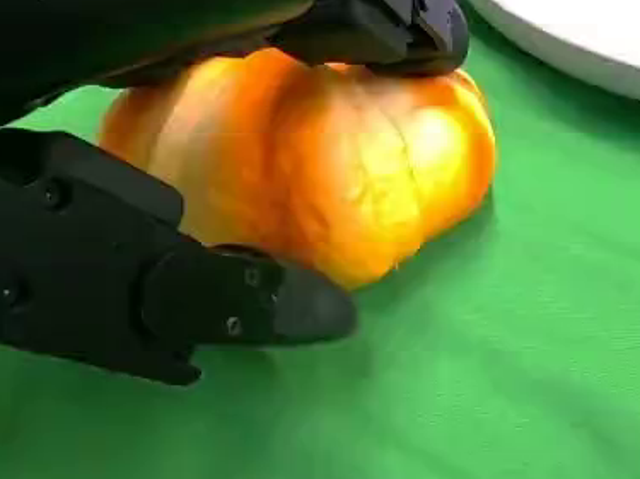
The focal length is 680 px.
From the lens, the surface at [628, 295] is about 168 mm away.
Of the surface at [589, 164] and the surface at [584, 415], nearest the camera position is the surface at [584, 415].
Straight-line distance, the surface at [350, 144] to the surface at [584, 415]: 79 mm.
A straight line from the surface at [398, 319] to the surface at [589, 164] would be 80 mm long.
